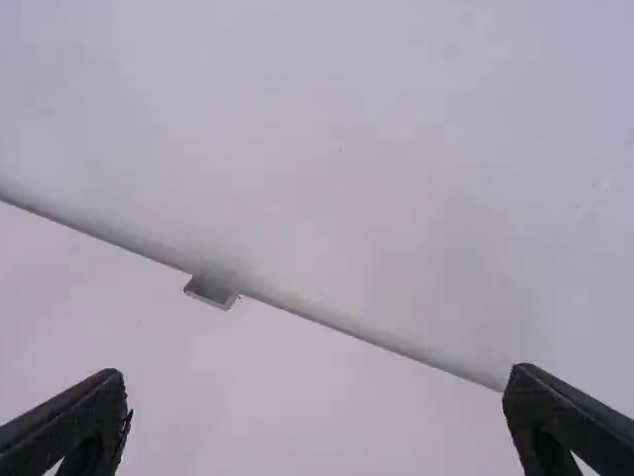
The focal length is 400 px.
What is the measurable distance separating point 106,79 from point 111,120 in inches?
1.81

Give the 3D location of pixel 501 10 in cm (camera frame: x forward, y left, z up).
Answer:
(27.6, -12.8, 15.7)

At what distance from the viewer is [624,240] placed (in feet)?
1.12

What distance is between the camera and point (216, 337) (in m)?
0.46

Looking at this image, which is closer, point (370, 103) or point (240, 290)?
point (370, 103)

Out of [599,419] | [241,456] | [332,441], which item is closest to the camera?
[599,419]

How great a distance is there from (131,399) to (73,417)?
371 mm

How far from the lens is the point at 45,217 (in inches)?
23.08

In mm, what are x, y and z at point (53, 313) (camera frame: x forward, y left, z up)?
(445, 299, -86)

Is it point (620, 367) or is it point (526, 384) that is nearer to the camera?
point (526, 384)

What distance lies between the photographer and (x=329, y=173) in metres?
0.39

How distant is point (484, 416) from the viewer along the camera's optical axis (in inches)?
17.61

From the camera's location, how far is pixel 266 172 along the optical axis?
41.8 cm

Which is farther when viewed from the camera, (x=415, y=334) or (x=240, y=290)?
(x=240, y=290)

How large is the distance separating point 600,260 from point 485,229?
10.4 cm

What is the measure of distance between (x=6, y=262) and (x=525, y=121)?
0.58 metres

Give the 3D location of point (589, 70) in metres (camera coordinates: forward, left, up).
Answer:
(0.280, -0.192, 0.118)

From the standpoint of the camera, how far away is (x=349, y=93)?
34.2 cm

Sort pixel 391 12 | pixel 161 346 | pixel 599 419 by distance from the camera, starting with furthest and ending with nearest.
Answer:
1. pixel 161 346
2. pixel 391 12
3. pixel 599 419

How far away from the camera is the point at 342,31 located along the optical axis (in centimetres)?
31.6

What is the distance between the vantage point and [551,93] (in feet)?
0.97

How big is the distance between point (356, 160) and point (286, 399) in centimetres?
25.8

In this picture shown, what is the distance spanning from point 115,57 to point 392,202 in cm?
31.3
